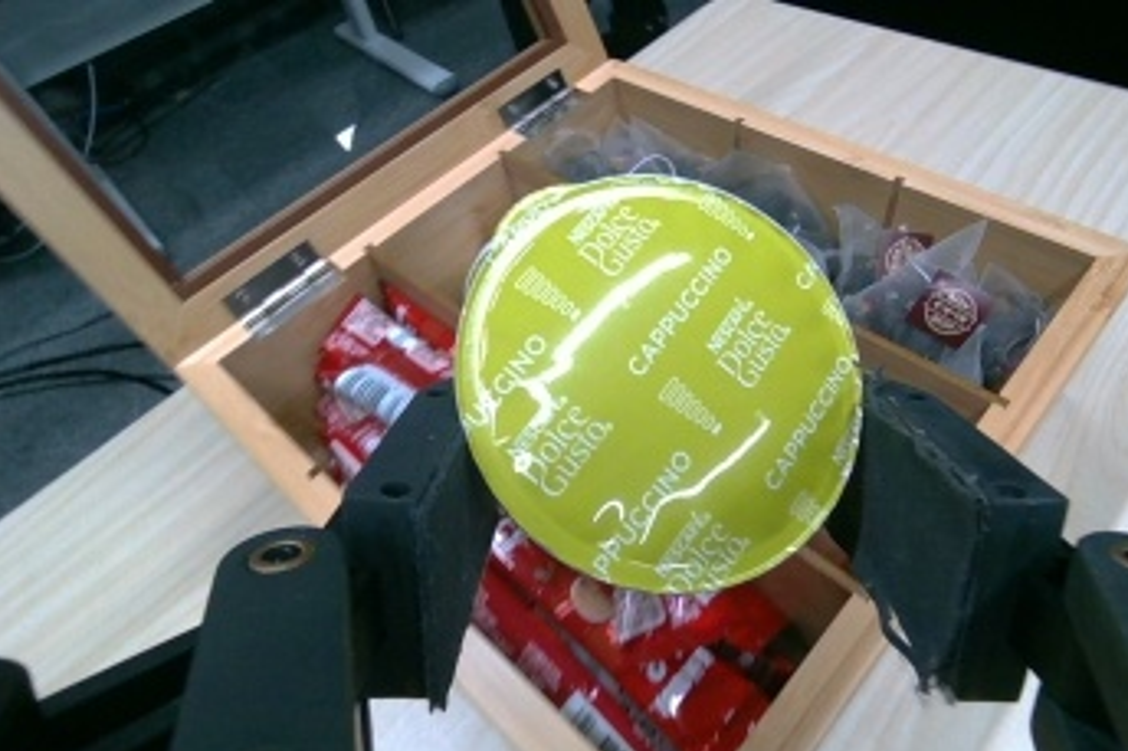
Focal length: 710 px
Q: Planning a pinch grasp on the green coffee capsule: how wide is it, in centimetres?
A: 5.0 cm
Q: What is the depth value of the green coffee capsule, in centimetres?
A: 8.3 cm
